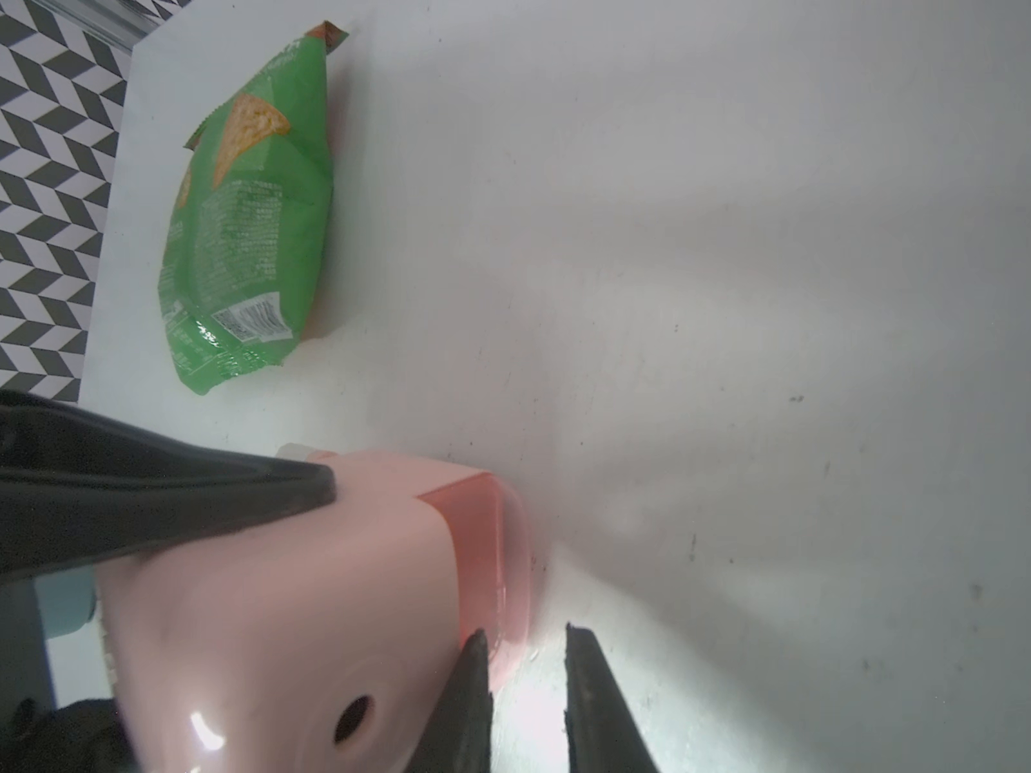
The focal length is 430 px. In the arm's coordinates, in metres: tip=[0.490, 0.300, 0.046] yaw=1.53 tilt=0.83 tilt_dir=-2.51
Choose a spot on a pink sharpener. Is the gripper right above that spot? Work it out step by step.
Pink sharpener: at (286, 634)
Spot straight below the gripper: (573, 613)
Gap right in the picture ~ -0.016 m
Gap up in the picture ~ 0.012 m, after correcting for the viewing angle (in raw pixels, the point is below the landing spot)
Picture right, in the arm's axes = (cos(yaw), sin(yaw)) = (cos(1.53), sin(1.53)) = (0.041, 0.999)
Picture up, in the arm's axes = (-sin(yaw), cos(yaw)) = (-0.999, 0.041)
Move = gap right * picture right + gap up * picture up = -0.016 * (0.041, 0.999) + 0.012 * (-0.999, 0.041) = (-0.013, -0.015) m
New position = tip + move = (0.490, 0.300) + (-0.013, -0.015) = (0.477, 0.285) m
Distance to move = sqrt((-0.013)**2 + (-0.015)**2) = 0.01985 m
Lined up (within 0.02 m)? 0.01985 < 0.02, so yes
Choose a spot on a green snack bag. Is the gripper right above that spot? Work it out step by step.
Green snack bag: at (247, 223)
Spot straight below the gripper: (573, 613)
Gap right in the picture ~ -0.121 m
Gap up in the picture ~ 0.128 m
Picture right, in the arm's axes = (cos(yaw), sin(yaw)) = (cos(1.53), sin(1.53)) = (0.041, 0.999)
Picture up, in the arm's axes = (-sin(yaw), cos(yaw)) = (-0.999, 0.041)
Move = gap right * picture right + gap up * picture up = -0.121 * (0.041, 0.999) + 0.128 * (-0.999, 0.041) = (-0.133, -0.116) m
New position = tip + move = (0.490, 0.300) + (-0.133, -0.116) = (0.357, 0.184) m
Distance to move = sqrt((-0.133)**2 + (-0.116)**2) = 0.176 m
Lined up (within 0.02 m)? 0.176 >= 0.02, so no
